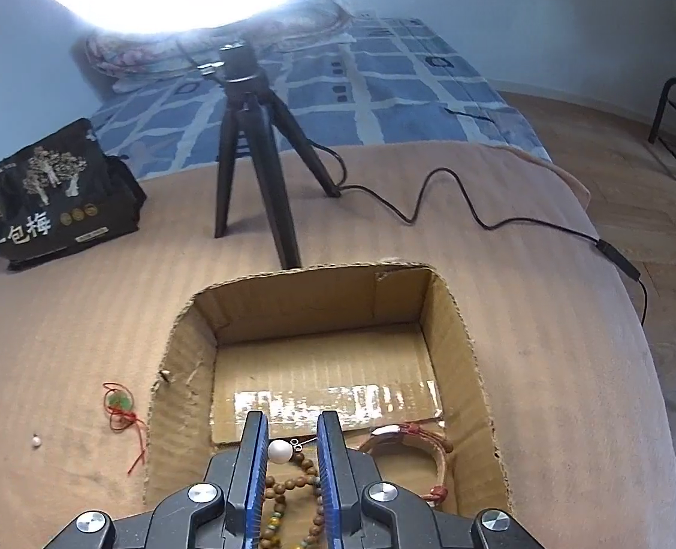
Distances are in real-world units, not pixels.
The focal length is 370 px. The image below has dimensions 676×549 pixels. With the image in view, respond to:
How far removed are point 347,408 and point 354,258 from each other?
0.140 m

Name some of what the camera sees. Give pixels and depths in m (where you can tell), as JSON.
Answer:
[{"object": "red-corded bangle", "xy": [411, 451]}, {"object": "tan ribbed blanket", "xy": [30, 337], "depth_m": 0.299}, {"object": "pearl earring", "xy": [280, 451]}, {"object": "black tripod", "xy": [272, 174], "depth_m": 0.265}, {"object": "brown wooden bead strand", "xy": [293, 489]}, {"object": "shallow cardboard box", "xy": [455, 313], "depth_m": 0.204}]

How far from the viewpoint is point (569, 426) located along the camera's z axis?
211 millimetres

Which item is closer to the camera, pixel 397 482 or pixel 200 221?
pixel 397 482

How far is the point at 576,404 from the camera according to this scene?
0.221 meters

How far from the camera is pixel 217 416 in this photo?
22.7 cm

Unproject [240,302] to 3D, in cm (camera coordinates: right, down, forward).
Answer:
(-6.6, 1.8, 24.2)

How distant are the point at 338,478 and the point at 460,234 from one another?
0.293 meters

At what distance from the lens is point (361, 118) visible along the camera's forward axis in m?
0.526

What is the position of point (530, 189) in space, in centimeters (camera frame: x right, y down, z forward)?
(22.2, -10.3, 37.8)

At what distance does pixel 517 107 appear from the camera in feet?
4.101

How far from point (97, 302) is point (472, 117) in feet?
1.872

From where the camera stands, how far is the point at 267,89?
24.4 cm

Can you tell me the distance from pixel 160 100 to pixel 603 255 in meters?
0.887

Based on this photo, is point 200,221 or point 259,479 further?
point 200,221

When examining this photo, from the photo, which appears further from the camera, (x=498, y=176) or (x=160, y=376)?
(x=498, y=176)

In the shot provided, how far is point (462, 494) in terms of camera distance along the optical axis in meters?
0.178

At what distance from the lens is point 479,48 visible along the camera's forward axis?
4.028 feet
